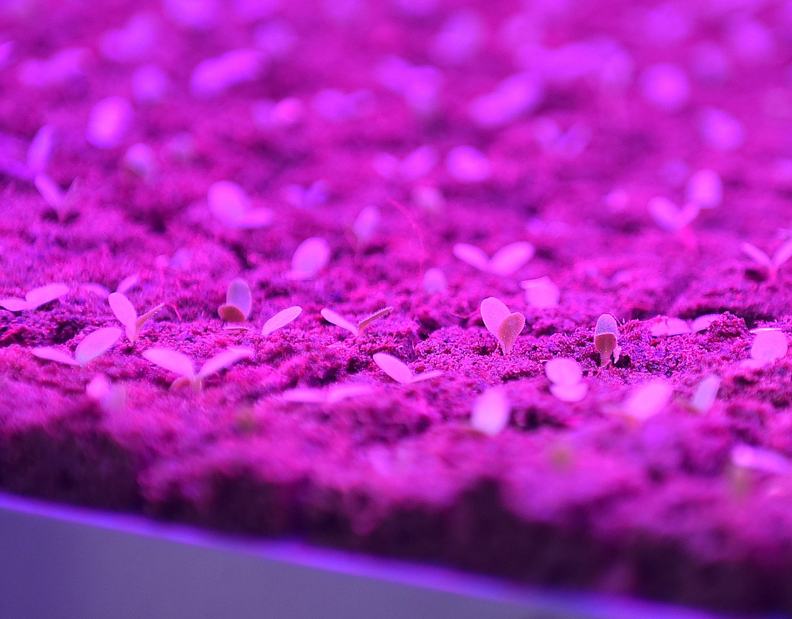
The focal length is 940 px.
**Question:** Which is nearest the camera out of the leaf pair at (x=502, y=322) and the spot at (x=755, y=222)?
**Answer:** leaf pair at (x=502, y=322)

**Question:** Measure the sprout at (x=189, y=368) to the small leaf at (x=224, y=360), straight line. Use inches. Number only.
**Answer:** 0.2

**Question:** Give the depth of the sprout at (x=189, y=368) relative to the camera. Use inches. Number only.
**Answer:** 5.0

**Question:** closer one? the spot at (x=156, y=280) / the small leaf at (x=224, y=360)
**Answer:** small leaf at (x=224, y=360)

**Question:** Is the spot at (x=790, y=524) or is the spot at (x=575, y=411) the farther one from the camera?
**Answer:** spot at (x=575, y=411)

